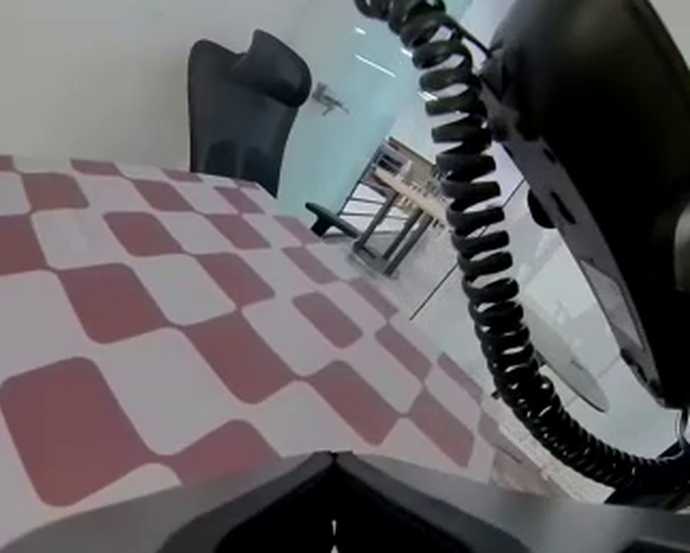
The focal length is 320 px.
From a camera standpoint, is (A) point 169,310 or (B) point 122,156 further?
(B) point 122,156

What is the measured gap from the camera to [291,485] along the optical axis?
0.077 metres

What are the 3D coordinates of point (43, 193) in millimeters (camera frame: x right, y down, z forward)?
(-310, -92, 255)

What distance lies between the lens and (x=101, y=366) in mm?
171

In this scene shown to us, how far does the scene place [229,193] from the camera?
51.7 centimetres

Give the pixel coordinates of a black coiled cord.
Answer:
(471, 208)

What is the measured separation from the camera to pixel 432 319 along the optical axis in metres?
2.077

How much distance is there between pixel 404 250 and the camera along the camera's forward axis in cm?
305.6

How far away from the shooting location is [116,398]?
0.162 meters

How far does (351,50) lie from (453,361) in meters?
1.398

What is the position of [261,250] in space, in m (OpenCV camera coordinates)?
(-0.109, -0.034, 0.415)

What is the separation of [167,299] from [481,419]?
389 millimetres

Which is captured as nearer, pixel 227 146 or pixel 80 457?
pixel 80 457

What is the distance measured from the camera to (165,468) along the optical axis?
14.7 cm

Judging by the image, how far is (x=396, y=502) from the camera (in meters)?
0.070

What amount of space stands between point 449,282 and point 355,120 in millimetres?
1111

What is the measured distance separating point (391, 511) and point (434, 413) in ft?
0.965

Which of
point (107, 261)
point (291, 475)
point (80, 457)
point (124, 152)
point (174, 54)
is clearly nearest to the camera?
point (291, 475)
